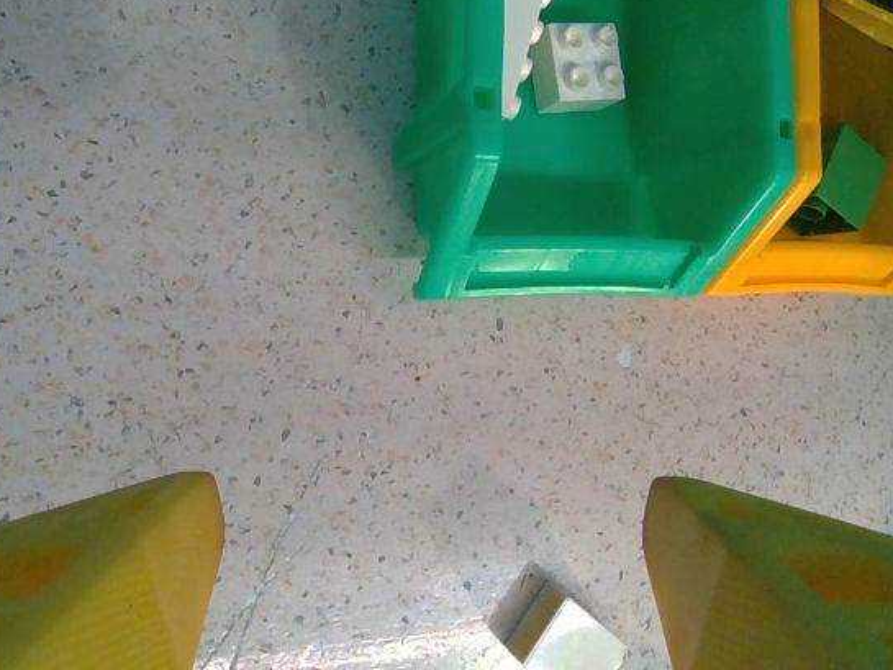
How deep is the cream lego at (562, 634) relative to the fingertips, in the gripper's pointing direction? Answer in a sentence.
To be level with the cream lego at (562, 634), the gripper must still advance 0.092 m.
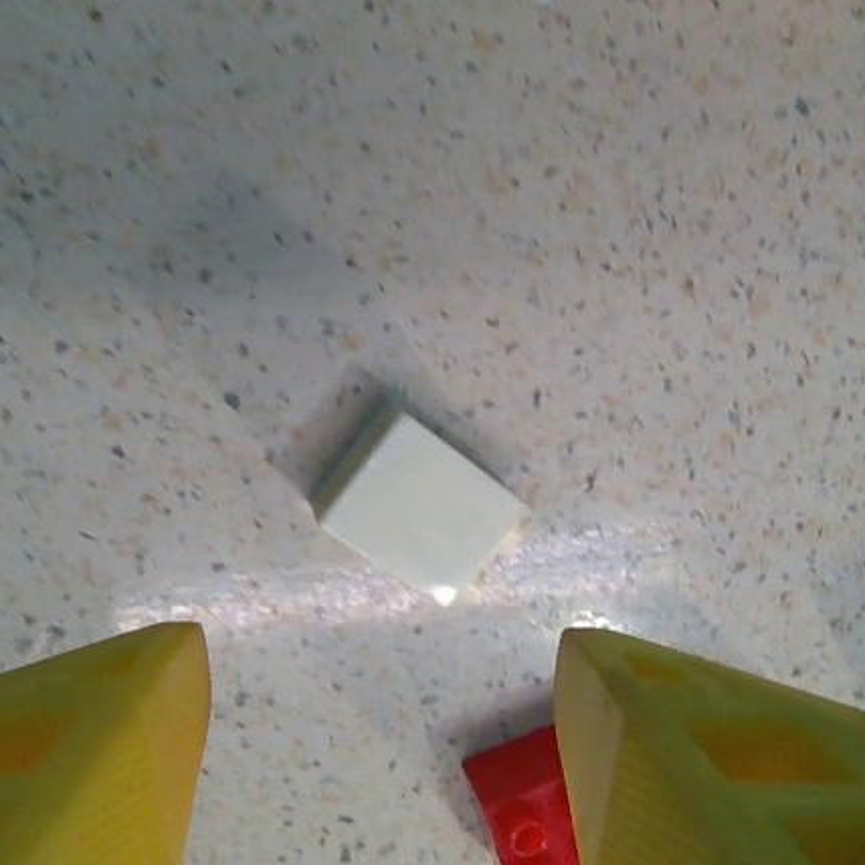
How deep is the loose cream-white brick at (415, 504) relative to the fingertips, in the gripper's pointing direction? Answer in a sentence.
To be level with the loose cream-white brick at (415, 504), the gripper must still advance 0.076 m.
